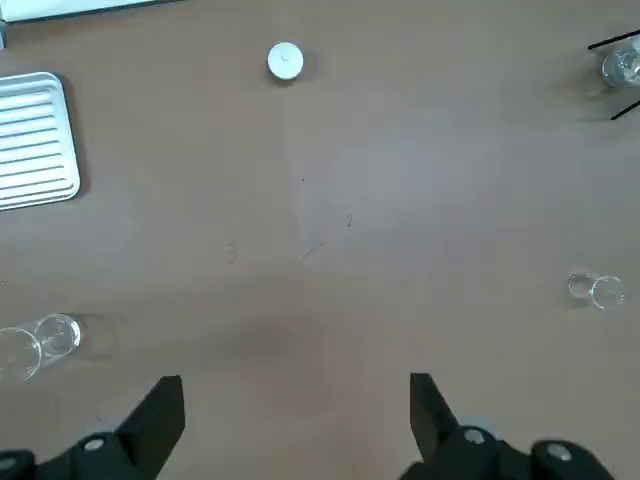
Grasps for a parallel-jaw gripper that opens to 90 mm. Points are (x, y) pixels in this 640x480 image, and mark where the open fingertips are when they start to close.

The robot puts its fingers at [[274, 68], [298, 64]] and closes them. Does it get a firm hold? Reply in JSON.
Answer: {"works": false, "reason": "too_narrow"}

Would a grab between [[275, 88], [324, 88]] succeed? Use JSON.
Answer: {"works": false, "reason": "slips"}

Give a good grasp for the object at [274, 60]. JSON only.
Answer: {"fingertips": [[264, 73], [309, 63]]}

